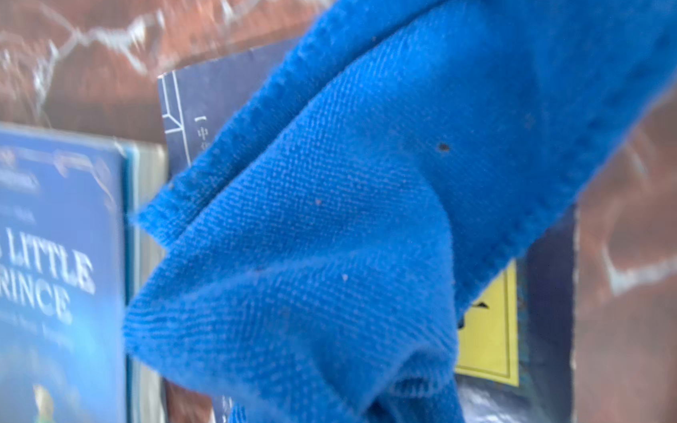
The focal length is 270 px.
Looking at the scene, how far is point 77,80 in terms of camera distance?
0.117 meters

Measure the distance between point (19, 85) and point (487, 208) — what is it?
0.208 m

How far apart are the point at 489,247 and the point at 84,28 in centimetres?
17.6

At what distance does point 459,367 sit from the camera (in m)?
0.091

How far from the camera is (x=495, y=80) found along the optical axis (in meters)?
0.071

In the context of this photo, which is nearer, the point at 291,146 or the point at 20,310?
the point at 291,146

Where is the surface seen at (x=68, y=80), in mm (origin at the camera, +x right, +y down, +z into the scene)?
(-121, -55, 118)

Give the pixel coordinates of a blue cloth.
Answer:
[356, 211]

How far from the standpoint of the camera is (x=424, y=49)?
0.230 ft

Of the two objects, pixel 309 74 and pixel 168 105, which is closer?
pixel 309 74

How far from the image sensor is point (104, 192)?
108 millimetres

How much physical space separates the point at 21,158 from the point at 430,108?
6.70 inches

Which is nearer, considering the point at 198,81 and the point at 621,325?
the point at 621,325

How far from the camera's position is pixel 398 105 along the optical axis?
0.073 metres

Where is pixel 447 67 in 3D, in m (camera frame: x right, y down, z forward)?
(0.029, -0.036, 0.071)

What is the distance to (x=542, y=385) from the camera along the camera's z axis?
0.283 feet

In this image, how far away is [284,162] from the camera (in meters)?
0.075

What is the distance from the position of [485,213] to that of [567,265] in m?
0.029
